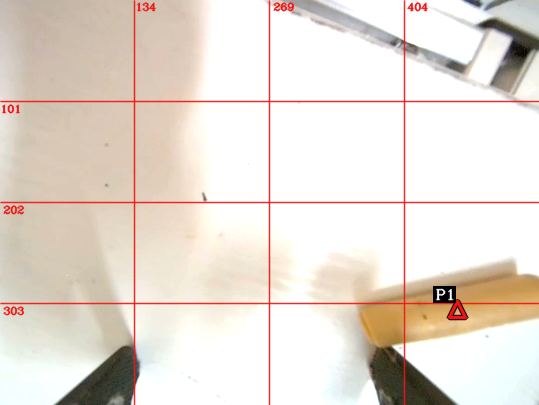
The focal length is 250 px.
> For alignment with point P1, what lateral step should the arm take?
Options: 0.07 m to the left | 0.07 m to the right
0.07 m to the right
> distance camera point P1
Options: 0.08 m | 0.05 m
0.08 m
